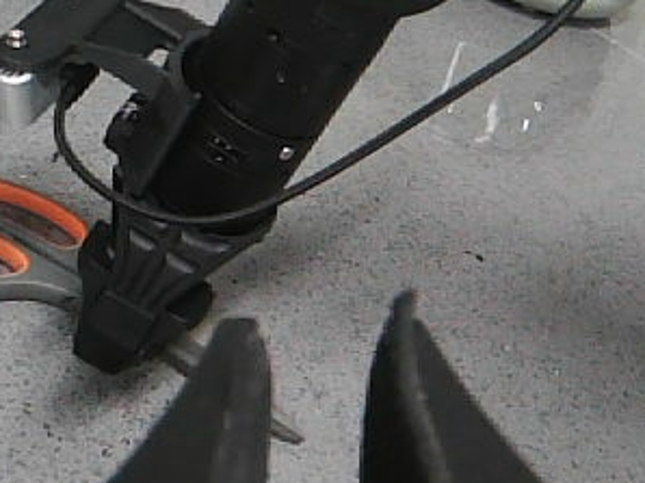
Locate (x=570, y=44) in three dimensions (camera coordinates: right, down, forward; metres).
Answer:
(0.215, -0.170, 0.909)

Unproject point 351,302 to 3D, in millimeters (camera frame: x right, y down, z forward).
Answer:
(15, 30, 551)

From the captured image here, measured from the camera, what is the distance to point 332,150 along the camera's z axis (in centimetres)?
65.0

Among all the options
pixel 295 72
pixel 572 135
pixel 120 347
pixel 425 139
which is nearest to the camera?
pixel 295 72

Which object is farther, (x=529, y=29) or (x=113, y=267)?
(x=529, y=29)

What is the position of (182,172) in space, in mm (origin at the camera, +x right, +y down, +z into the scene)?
(-52, -26, 399)

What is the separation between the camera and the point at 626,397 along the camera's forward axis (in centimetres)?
57.0

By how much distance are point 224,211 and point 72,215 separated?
13.1 centimetres

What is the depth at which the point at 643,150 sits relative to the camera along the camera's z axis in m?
0.795

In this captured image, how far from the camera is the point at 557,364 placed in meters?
0.571

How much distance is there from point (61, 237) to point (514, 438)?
0.233 m

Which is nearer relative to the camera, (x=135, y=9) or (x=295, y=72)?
(x=295, y=72)

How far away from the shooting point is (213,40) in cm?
37.5

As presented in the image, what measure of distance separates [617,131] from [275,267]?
0.368 metres

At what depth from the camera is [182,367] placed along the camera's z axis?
1.546 ft

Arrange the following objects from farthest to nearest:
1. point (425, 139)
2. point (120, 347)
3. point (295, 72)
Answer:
1. point (425, 139)
2. point (120, 347)
3. point (295, 72)

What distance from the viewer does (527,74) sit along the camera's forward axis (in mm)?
831

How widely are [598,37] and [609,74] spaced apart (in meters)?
0.072

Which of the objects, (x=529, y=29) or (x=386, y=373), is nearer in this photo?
(x=386, y=373)

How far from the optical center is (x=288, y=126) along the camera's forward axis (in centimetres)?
38.0

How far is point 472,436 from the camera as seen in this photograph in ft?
0.295

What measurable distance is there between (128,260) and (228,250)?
0.126 feet

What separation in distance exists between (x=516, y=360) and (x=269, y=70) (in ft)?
0.857
